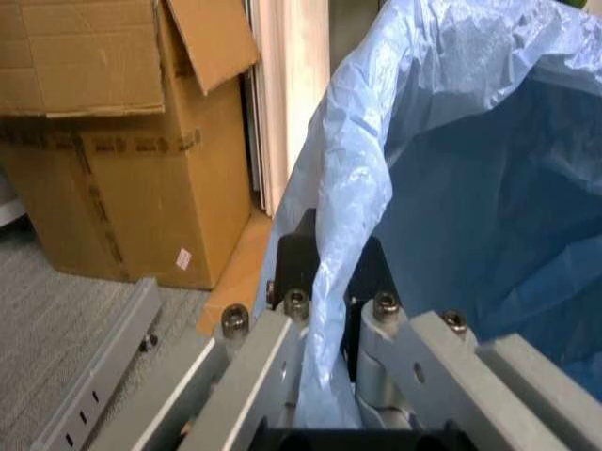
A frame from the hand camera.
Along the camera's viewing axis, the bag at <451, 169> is 19.6 cm out.
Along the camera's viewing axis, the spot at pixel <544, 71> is 13.7 cm out.
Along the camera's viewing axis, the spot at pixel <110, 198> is 73.5 cm out.
